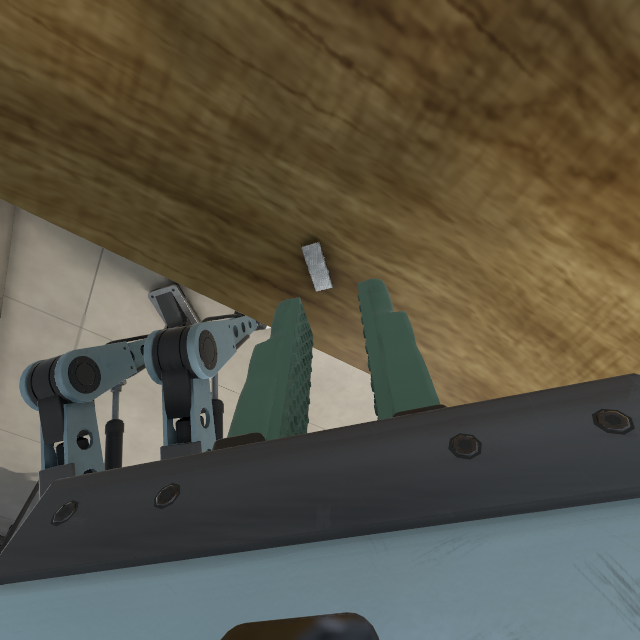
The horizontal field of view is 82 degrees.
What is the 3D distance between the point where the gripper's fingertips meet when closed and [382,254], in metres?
0.050

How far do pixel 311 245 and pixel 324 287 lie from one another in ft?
0.076

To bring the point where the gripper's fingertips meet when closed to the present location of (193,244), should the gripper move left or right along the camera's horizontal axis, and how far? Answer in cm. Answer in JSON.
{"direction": "left", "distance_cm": 6.9}

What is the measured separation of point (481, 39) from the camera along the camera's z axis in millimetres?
140

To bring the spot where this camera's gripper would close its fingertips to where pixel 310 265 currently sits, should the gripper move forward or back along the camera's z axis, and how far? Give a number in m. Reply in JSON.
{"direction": "forward", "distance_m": 0.031}

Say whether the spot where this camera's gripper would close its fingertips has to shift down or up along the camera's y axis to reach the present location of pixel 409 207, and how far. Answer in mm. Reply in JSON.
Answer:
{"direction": "up", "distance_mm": 49}

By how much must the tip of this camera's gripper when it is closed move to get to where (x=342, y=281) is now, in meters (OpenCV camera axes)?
(0.006, -0.016, 0.041)

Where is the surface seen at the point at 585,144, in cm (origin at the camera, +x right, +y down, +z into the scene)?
(11.4, -7.5, 15.8)

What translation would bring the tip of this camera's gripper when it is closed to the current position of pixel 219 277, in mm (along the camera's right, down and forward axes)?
(-59, -18, 41)

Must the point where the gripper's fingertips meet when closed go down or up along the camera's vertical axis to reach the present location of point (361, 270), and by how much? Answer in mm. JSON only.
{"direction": "up", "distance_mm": 21}

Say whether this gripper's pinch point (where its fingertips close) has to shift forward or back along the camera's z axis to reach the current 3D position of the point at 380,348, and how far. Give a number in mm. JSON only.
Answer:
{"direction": "back", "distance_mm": 49}

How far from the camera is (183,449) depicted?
21.77 inches

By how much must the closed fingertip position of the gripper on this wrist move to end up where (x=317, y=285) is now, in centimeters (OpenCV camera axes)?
(-0.7, -1.4, 3.7)

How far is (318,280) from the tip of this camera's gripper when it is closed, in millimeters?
39

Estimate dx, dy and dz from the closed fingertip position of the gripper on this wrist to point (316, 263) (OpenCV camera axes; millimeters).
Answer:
(-8, -24, 31)

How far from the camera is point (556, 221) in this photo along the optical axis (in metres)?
0.175

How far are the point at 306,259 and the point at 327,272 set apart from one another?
1.2cm

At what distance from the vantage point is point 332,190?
0.556 ft

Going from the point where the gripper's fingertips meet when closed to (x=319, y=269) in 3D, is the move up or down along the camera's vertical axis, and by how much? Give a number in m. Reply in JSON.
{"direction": "up", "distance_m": 0.021}
